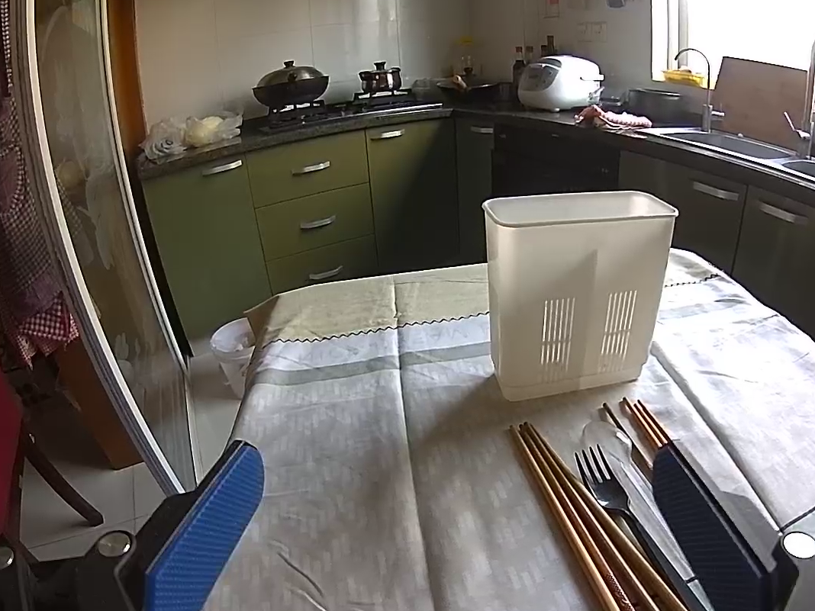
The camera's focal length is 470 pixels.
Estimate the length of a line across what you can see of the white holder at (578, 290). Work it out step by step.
Actual span ≈ 16.5 cm
Edge pixels: (579, 193), (590, 389)
Span in the image = √((590 − 579)² + (389 − 193)²) = 196 px
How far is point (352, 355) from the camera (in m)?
0.459
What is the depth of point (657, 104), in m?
1.427
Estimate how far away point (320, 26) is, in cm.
185.5
